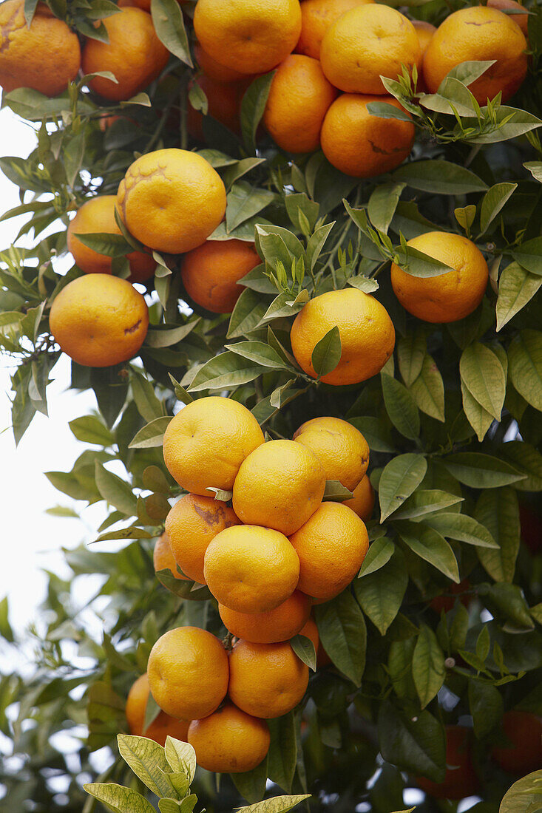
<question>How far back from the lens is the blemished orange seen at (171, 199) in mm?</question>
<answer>Depth: 645 mm.</answer>
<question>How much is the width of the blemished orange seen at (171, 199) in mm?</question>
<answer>The blemished orange seen at (171, 199): about 74 mm.</answer>
